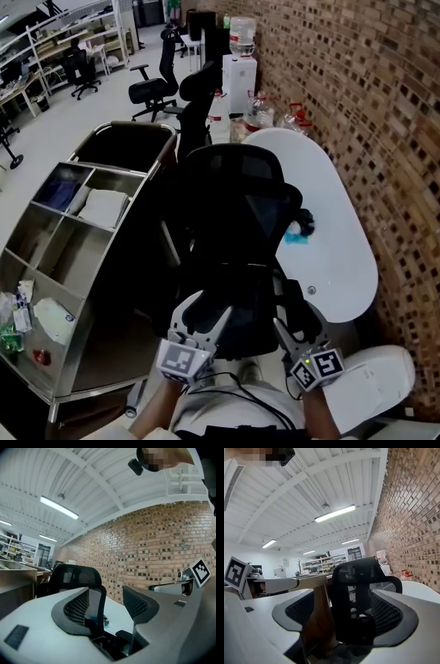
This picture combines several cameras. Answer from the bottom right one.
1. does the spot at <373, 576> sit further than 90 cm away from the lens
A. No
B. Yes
A
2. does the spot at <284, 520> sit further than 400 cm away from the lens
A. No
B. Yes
A
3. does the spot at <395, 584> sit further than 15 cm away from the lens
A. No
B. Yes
B
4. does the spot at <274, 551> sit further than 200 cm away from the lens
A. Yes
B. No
A
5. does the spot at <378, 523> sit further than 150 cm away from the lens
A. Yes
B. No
A
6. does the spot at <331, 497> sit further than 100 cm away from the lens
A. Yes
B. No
A
